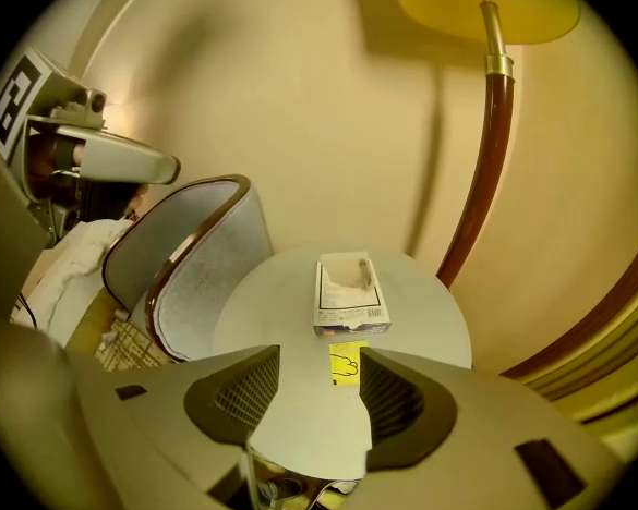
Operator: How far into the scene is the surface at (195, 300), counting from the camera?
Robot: 33.4 cm
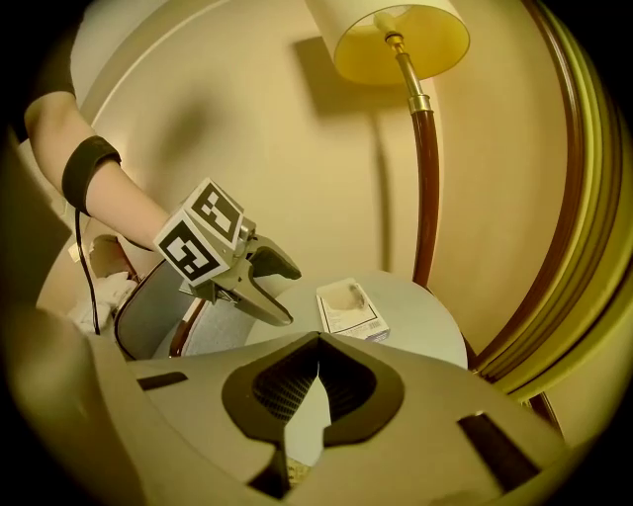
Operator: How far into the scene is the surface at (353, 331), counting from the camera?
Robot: 26.9 cm
